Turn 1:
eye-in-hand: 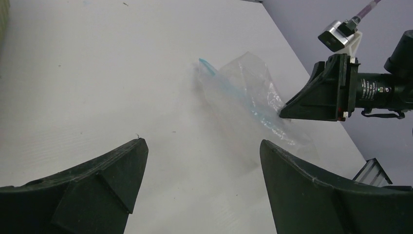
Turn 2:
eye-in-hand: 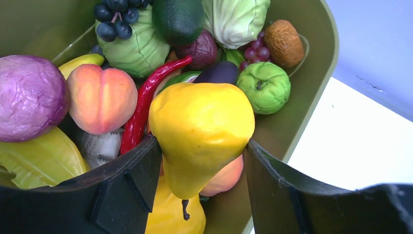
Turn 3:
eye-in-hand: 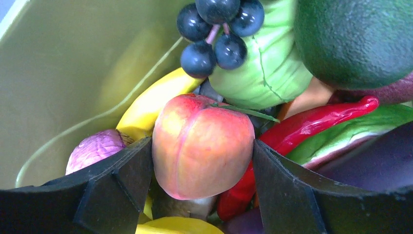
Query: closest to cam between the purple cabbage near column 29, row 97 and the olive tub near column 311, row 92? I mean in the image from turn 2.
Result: Going with the purple cabbage.
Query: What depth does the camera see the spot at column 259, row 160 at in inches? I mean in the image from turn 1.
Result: It's about 18.5 inches away.
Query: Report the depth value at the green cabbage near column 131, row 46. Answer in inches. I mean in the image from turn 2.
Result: The depth is 9.5 inches.
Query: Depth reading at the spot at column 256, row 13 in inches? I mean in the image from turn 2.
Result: I'd estimate 10.5 inches.
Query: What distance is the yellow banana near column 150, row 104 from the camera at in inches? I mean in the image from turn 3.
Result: Roughly 7.1 inches.
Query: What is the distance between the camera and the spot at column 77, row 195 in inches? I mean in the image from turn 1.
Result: I'd say 2.9 inches.
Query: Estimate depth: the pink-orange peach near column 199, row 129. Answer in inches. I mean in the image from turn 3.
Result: Roughly 4.7 inches from the viewpoint.
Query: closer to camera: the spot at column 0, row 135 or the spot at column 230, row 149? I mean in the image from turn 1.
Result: I'd say the spot at column 0, row 135.
